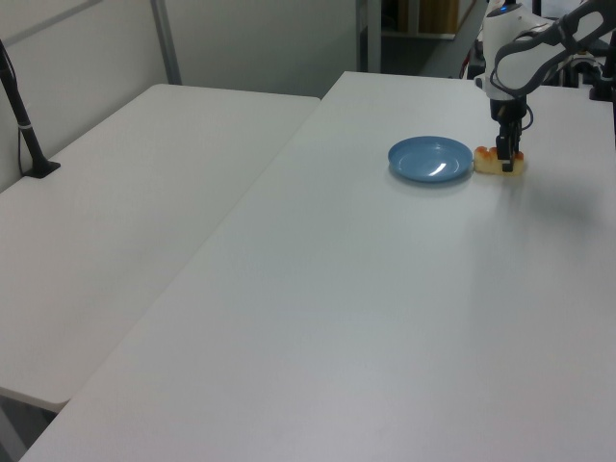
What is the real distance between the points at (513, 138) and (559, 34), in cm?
31.7
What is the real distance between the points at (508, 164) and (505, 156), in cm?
3.2
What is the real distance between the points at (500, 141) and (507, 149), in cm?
2.3
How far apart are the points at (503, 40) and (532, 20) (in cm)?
6.2
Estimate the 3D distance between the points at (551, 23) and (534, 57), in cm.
12.9
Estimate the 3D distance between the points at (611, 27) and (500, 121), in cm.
34.2
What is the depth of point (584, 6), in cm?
96.3
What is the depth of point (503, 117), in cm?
126.3
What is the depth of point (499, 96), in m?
1.234
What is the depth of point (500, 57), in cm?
110.1
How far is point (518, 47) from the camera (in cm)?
106.6
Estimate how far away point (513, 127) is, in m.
1.290
